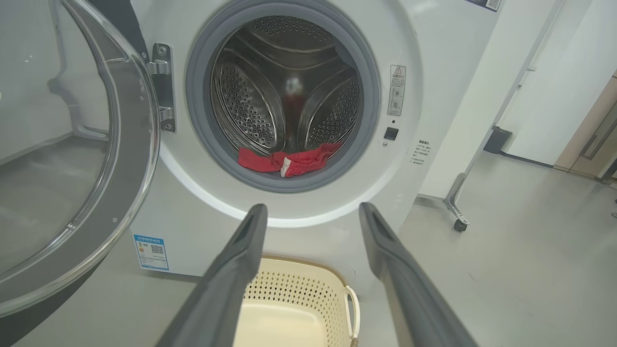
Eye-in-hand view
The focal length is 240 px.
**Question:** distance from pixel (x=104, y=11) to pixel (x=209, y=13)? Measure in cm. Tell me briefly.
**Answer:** Looks like 13.8 cm.

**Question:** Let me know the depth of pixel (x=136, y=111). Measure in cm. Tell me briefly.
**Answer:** Maybe 26.1 cm.

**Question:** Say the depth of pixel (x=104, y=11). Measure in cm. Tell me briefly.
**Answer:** Roughly 23.4 cm.

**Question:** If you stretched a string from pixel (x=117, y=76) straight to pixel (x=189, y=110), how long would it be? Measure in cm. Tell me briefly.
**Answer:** I'd say 15.2 cm.

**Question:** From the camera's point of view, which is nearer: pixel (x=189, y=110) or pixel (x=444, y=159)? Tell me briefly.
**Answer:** Pixel (x=189, y=110) is the nearer one.

